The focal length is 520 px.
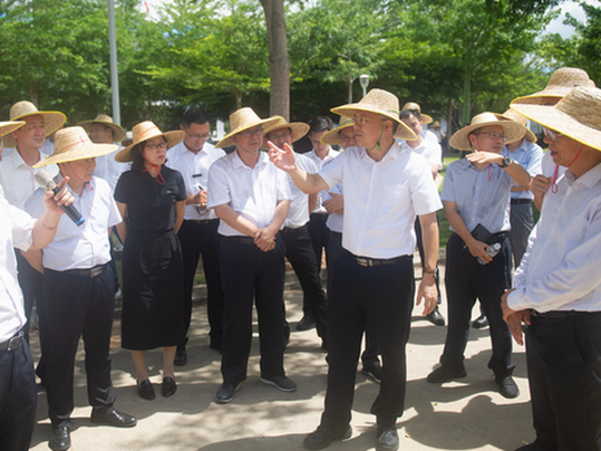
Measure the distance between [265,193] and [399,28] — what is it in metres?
28.0

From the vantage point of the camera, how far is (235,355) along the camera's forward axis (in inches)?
163

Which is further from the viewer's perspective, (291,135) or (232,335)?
(291,135)

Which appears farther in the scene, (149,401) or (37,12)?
(37,12)

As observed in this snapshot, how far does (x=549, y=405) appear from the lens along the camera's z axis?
113 inches

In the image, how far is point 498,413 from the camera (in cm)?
372

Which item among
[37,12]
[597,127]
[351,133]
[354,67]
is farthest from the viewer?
[354,67]

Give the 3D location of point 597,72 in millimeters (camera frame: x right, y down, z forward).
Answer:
(15818, -8176, 27330)

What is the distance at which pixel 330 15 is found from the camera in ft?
74.5

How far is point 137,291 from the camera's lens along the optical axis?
4091mm

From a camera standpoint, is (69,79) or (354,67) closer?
(69,79)

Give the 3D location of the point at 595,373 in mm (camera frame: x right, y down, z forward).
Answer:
(1459, 729, 2531)

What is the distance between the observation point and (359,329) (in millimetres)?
3457

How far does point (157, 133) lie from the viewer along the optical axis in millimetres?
4093

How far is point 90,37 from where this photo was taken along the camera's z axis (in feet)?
76.0

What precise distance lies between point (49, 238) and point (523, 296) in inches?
99.3

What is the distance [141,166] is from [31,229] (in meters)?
1.60

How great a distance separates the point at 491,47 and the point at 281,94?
72.3 ft

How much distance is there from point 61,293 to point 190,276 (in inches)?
63.4

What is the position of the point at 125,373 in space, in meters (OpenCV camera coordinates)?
(-1.55, 1.31, 4.57)

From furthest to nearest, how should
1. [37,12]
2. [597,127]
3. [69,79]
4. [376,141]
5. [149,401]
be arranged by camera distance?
1. [69,79]
2. [37,12]
3. [149,401]
4. [376,141]
5. [597,127]

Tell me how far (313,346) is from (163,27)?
82.9 ft

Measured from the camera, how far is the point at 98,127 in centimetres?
590
